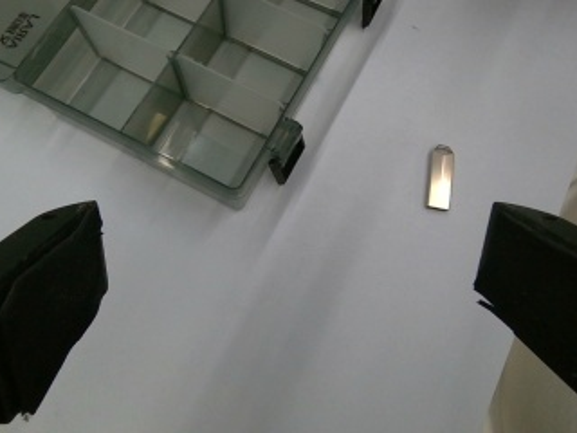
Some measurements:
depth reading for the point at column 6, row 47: 21.4 cm
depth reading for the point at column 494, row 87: 24.8 cm
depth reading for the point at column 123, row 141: 18.5 cm
